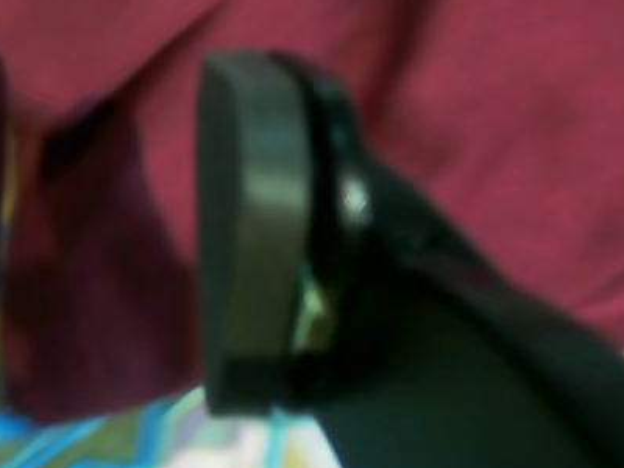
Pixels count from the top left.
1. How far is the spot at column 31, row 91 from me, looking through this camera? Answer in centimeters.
20
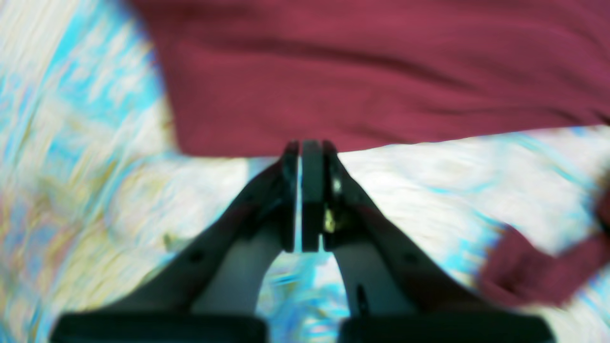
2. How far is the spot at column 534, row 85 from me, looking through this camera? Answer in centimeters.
21
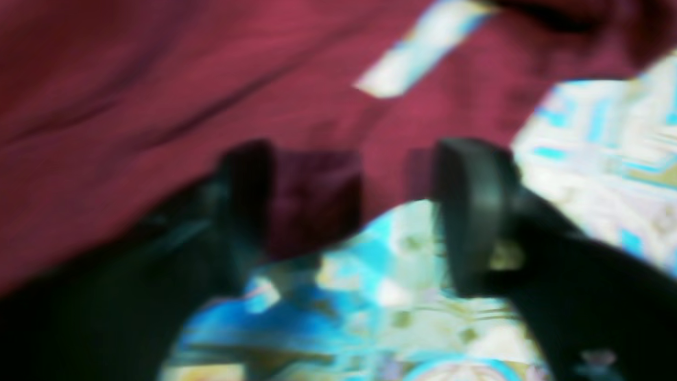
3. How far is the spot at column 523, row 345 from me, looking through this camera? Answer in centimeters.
16
